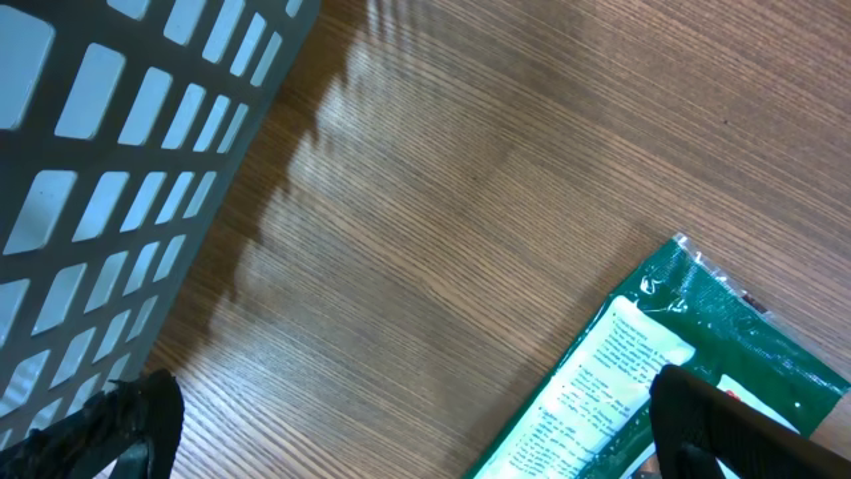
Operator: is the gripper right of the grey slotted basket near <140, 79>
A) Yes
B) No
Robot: A)
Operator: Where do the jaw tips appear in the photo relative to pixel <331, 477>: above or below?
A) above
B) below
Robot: A)
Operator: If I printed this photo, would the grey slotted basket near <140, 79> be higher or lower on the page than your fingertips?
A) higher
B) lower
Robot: A)
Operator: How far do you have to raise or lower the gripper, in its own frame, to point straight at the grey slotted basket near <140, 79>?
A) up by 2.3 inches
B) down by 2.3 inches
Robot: A)
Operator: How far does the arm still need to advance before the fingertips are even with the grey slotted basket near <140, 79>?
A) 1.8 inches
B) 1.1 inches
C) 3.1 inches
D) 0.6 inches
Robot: C)
